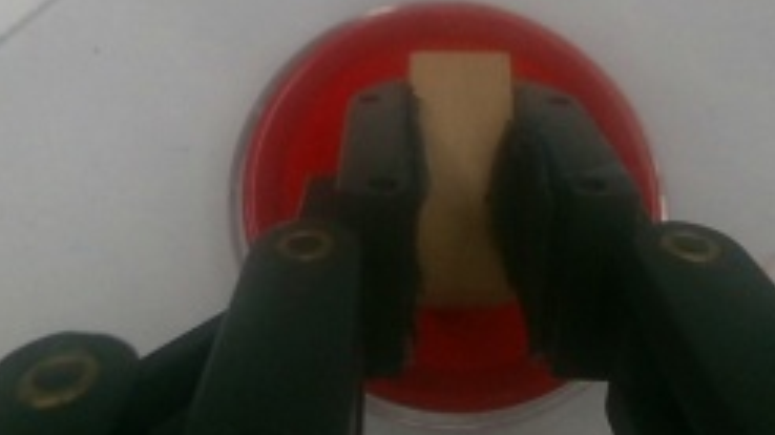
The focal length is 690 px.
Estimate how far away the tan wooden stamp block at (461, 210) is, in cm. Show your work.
Actual size ≈ 3.7 cm
Endpoints: (459, 51), (463, 306)
Size in pixels = √((463 − 459)² + (306 − 51)²) = 255 px
Distance from the camera = focal length × actual size ÷ size in pixels = 690 × 3.7 ÷ 255 = 10.0 cm
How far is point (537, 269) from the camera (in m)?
0.081
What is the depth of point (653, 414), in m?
0.066
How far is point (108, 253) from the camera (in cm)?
12.9
